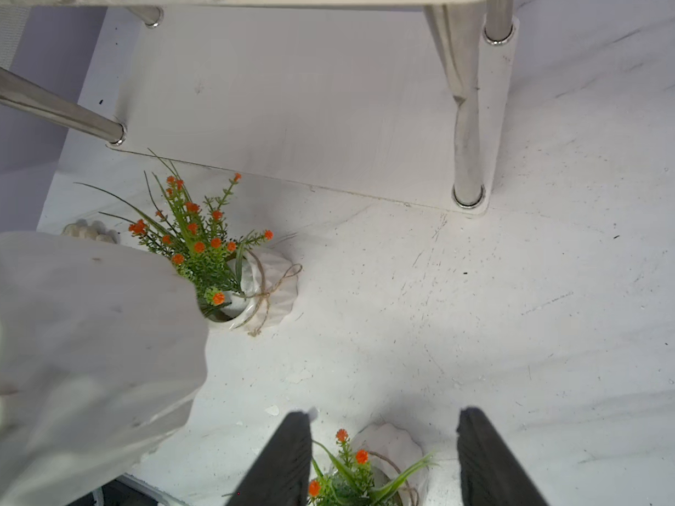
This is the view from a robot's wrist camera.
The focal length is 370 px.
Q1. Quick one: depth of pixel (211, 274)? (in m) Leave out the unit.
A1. 0.351

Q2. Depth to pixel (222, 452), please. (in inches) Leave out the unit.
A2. 18.8

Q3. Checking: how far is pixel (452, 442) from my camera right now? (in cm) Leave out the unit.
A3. 38.3

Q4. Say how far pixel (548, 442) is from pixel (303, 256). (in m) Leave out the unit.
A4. 0.320

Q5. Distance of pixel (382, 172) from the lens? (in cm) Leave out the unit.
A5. 37.5

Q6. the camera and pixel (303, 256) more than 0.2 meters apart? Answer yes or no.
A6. yes

